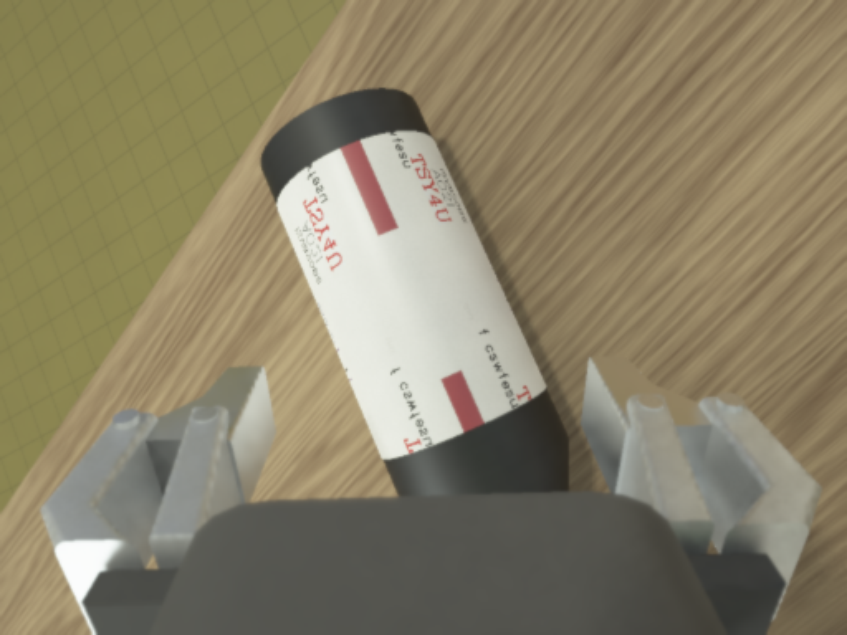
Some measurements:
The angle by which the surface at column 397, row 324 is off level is 6 deg.
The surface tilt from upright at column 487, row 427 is 61 deg.
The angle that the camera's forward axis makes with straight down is 19 deg.
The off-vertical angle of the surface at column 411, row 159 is 35 deg.
